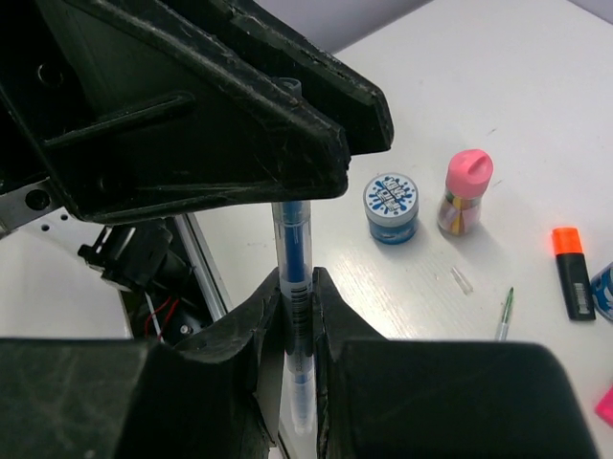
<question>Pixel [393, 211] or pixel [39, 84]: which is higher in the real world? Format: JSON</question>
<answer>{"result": "pixel [39, 84]"}</answer>
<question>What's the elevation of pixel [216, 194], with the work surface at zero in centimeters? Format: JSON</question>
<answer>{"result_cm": 37.9}</answer>
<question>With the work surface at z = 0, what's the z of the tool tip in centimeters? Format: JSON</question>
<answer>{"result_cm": 31.1}</answer>
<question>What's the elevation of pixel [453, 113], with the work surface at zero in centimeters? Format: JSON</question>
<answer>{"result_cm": 0.0}</answer>
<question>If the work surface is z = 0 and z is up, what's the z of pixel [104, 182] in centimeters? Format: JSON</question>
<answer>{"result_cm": 37.4}</answer>
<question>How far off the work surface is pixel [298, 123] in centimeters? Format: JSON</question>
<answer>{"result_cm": 39.8}</answer>
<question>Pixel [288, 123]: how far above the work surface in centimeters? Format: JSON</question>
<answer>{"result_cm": 39.8}</answer>
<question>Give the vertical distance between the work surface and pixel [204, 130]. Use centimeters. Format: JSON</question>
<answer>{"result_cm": 39.2}</answer>
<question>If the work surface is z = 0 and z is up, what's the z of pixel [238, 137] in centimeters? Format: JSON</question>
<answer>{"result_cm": 39.3}</answer>
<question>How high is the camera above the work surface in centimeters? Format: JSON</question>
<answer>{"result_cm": 44.8}</answer>
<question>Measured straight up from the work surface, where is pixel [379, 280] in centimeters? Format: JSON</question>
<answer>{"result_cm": 0.0}</answer>
